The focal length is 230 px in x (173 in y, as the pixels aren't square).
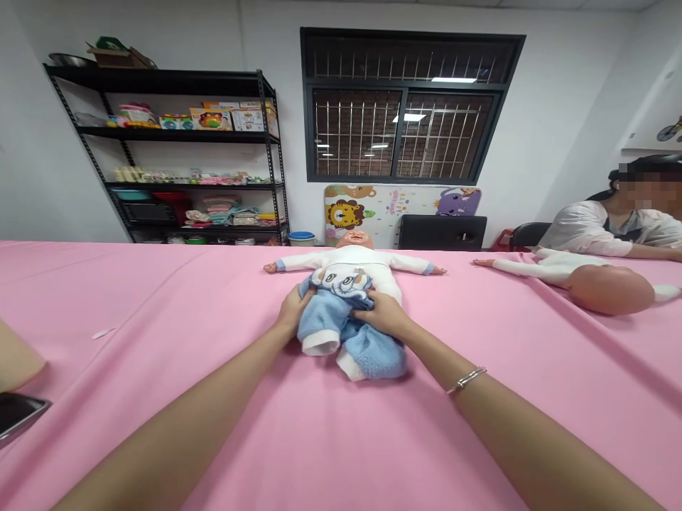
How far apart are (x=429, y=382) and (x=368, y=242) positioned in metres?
0.45

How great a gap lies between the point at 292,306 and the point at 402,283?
310 mm

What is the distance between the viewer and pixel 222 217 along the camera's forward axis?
227.5cm

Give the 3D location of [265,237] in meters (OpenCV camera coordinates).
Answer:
(-0.747, -0.244, 2.250)

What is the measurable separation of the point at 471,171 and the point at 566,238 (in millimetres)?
1706

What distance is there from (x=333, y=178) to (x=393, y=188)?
23.58 inches

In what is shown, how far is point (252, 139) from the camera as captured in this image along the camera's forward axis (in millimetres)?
1873

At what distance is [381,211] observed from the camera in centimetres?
229.0

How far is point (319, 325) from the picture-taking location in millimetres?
303

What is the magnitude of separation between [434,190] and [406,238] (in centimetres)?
70.1

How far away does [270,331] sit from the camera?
12.45 inches

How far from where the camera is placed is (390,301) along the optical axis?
1.105 feet

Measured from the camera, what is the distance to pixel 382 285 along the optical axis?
0.47 m

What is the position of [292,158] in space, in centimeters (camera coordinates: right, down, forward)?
(-43.6, -117.1, 206.7)

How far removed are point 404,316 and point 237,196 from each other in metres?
2.44

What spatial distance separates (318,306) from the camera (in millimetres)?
321

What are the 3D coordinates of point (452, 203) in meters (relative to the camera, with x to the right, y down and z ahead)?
(1.184, -0.736, 2.369)

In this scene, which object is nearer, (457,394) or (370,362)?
(457,394)

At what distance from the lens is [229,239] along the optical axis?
2375 mm
